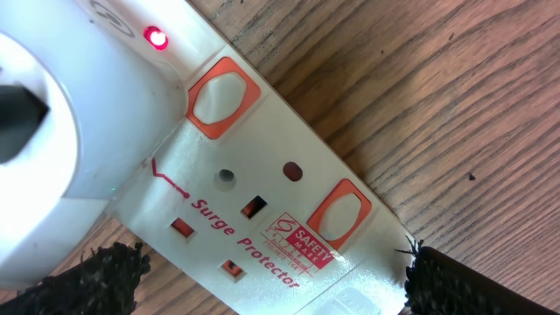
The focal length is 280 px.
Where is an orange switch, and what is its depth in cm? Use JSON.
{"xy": [223, 97], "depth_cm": 8.2}
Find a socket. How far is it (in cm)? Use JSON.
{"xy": [263, 206], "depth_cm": 9.0}
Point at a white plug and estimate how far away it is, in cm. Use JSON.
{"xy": [61, 131], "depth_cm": 4.8}
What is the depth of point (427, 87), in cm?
10.7
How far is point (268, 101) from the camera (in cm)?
8.7
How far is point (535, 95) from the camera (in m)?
0.109
